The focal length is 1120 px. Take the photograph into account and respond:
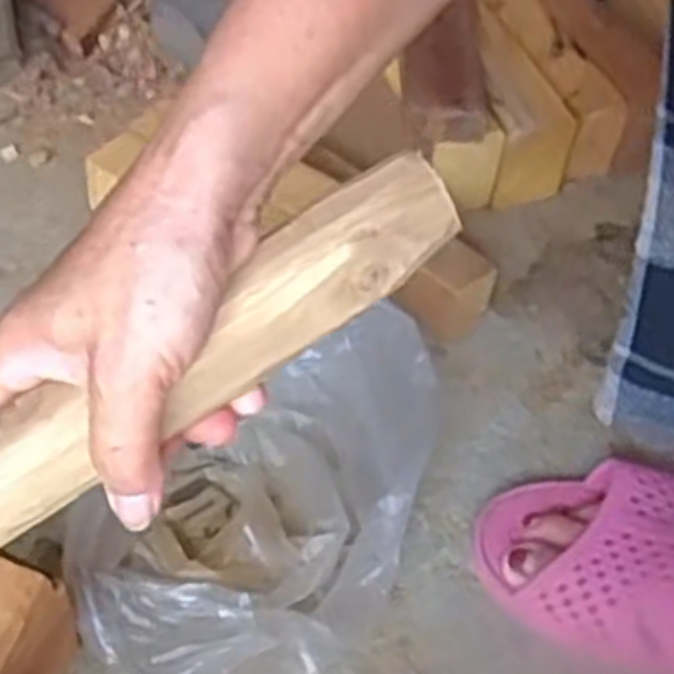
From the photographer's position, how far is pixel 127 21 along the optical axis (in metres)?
0.868

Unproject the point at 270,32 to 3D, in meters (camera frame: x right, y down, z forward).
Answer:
(-0.020, -0.090, 0.342)

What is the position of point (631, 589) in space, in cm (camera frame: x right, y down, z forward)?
(13.7, 11.8, 52.3)

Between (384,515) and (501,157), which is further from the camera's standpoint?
(501,157)

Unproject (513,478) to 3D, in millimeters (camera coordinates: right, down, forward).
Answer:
(98, 80, 626)

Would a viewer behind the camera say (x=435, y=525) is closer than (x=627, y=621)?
No

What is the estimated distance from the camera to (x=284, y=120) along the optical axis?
1.160ft

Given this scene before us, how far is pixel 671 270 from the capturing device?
401mm

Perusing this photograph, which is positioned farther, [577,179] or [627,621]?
[577,179]

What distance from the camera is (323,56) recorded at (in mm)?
350

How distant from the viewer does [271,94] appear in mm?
345

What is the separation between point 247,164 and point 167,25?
48.8 centimetres

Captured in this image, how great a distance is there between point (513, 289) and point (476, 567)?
8.54 inches

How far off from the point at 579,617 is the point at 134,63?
532mm

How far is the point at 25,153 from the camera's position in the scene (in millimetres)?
779

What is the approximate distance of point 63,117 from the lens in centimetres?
80.8

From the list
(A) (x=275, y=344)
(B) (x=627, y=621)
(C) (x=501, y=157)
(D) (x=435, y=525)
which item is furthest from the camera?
(C) (x=501, y=157)

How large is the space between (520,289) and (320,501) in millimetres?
223

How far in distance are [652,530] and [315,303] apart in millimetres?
258

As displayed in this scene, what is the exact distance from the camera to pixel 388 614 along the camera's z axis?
0.554 m

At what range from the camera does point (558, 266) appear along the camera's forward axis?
75.1 cm

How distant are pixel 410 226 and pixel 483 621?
0.265 m

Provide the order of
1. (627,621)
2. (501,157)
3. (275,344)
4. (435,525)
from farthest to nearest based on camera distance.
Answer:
(501,157), (435,525), (627,621), (275,344)
